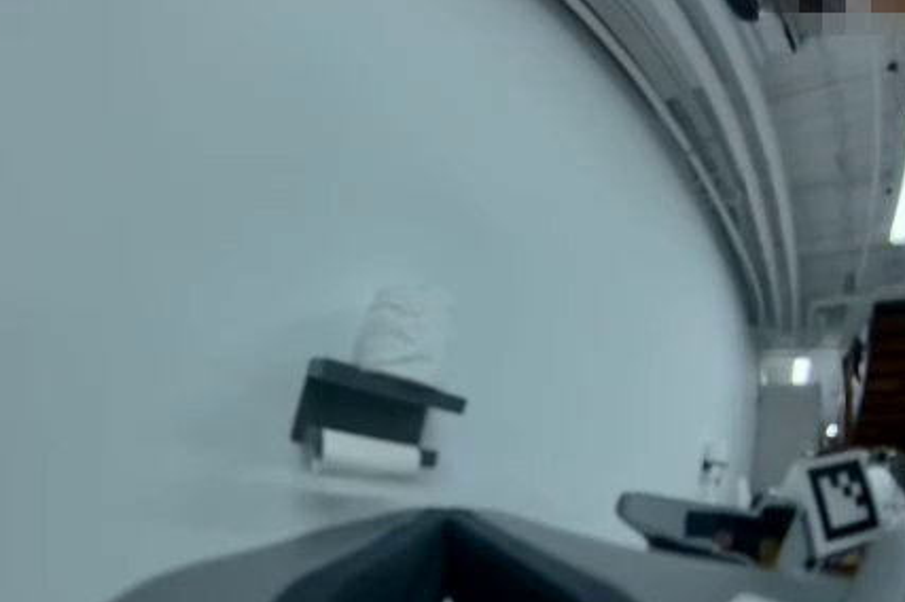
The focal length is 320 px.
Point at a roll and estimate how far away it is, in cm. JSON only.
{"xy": [401, 327], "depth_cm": 32.8}
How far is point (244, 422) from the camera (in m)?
0.323
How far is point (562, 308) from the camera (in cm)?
64.2
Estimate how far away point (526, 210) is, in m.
0.598
